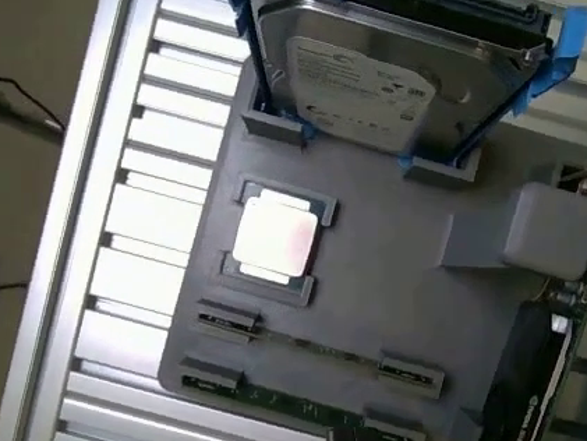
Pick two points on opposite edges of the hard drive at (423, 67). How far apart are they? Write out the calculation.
Real size ≈ 10.2 cm
Endpoints: (253, 18), (523, 97)
Size in pixels = √((523 − 253)² + (97 − 18)²) = 281 px
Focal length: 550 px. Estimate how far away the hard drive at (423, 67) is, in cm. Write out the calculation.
Depth = focal length × real size / size in pixels = 550 × 10.2 / 281 = 20.0 cm
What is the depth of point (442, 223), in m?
0.32
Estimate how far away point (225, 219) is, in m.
0.32
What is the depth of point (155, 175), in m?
0.33
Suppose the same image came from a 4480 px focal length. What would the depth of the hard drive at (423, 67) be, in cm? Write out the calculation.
Depth = focal length × real size / size in pixels = 4480 × 10.2 / 281 = 162.6 cm
